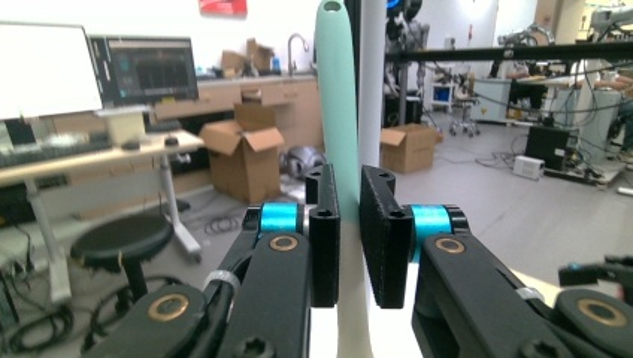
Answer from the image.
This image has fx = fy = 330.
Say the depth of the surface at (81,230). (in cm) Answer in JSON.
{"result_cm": 198.5}

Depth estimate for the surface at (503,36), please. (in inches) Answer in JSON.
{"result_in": 180.0}

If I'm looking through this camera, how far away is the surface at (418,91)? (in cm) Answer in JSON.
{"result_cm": 379.7}

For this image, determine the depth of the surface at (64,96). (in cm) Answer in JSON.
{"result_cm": 137.6}

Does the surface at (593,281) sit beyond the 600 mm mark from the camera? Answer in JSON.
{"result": false}

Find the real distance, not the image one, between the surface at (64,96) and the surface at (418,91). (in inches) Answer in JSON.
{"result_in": 133.5}

